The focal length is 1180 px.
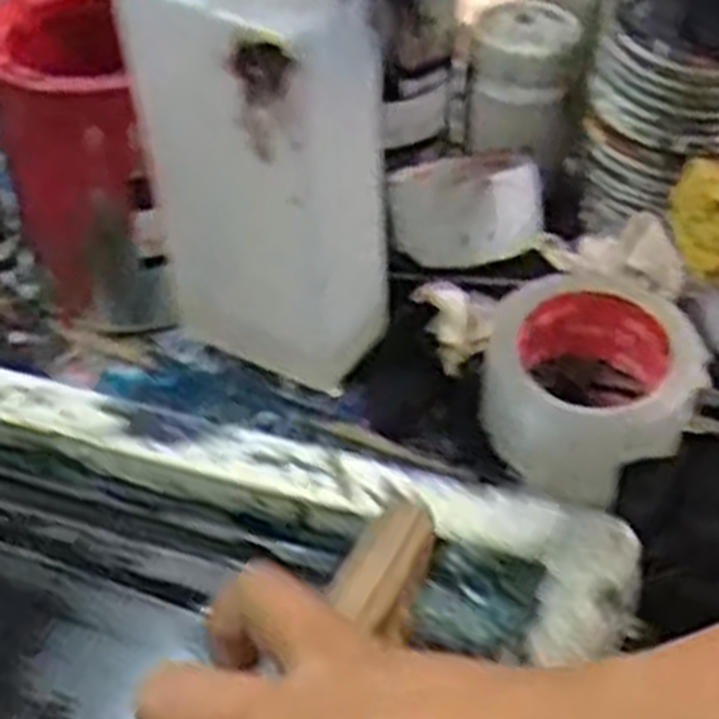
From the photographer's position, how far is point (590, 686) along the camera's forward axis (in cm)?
28.5

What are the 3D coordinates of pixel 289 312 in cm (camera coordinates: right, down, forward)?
(-3.4, -2.2, 59.6)

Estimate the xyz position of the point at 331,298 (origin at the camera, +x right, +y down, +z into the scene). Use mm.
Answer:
(-13, -29, 583)

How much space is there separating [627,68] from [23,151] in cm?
31.0

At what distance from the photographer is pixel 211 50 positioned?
0.512 metres

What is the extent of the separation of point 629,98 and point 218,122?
0.236 metres

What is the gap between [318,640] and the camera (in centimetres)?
30.9

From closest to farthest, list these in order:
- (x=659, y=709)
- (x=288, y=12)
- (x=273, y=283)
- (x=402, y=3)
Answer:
(x=659, y=709) < (x=288, y=12) < (x=273, y=283) < (x=402, y=3)

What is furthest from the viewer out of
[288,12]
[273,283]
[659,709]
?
[273,283]

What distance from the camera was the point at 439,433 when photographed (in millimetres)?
596

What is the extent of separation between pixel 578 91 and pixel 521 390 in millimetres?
202

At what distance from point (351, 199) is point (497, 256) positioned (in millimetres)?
105

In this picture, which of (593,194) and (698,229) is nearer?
(698,229)

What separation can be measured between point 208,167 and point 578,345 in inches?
7.93

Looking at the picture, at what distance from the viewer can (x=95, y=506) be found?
20.45 inches

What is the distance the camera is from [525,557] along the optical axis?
16.80 inches

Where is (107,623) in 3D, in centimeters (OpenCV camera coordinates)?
(-10.1, 10.6, 47.2)

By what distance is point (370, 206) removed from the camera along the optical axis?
584mm

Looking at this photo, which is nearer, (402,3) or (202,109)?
(202,109)

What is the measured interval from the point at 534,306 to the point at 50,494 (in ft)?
0.826

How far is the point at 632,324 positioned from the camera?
58.4cm

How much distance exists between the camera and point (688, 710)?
277mm

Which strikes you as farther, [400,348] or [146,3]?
[400,348]
